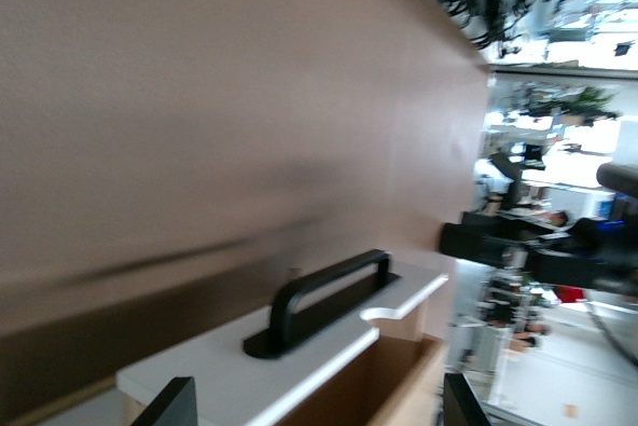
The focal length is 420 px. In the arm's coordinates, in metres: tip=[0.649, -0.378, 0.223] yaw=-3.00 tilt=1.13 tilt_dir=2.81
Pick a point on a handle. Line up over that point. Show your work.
Handle: at (288, 296)
Going straight down, the gripper lands at: (10, 248)
Offset right in the image: about 0.069 m
Offset up in the image: about -0.031 m
Image right, in the arm's axes = (cos(yaw), sin(yaw)) = (cos(-3.00), sin(-3.00)) = (-0.990, -0.141)
Image up, in the arm's axes = (-sin(yaw), cos(yaw)) = (0.141, -0.990)
Move = offset right * image right + offset up * image up = 0.069 * (-0.990, -0.141) + (-0.031) * (0.141, -0.990) = (-0.073, 0.021) m
Target = tip + move = (0.649, -0.378) + (-0.073, 0.021) = (0.576, -0.357) m
Distance to move = sqrt((-0.073)^2 + 0.021^2) = 0.076 m
Lined up to begin with (within 0.02 m)? 0.076 >= 0.02, so no
